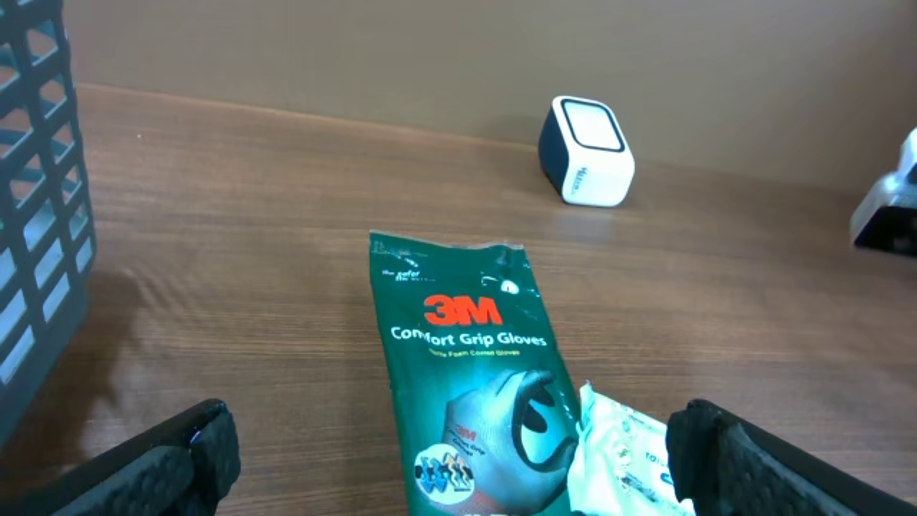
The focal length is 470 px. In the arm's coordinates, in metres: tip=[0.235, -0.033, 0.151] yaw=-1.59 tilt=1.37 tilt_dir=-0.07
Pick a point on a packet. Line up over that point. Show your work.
Packet: pixel (485, 403)
Spot straight below the gripper: below the picture
Error right in the picture ≈ 0.051 m
Error up in the picture ≈ 0.113 m
Picture right, in the arm's axes = (cos(yaw), sin(yaw)) = (cos(-1.59), sin(-1.59)) = (-0.019, -1.000)
Picture up, in the arm's axes = (-sin(yaw), cos(yaw)) = (1.000, -0.019)
Move = error right × picture right + error up × picture up = 0.051 × (-0.019, -1.000) + 0.113 × (1.000, -0.019) = (0.112, -0.053) m
New position = tip + move = (0.235, -0.033) + (0.112, -0.053) = (0.347, -0.086) m
Length of the move = √(0.112² + (-0.053)²) = 0.124 m
Already lined up (within 0.02 m)? 0.124 ≥ 0.02, so no
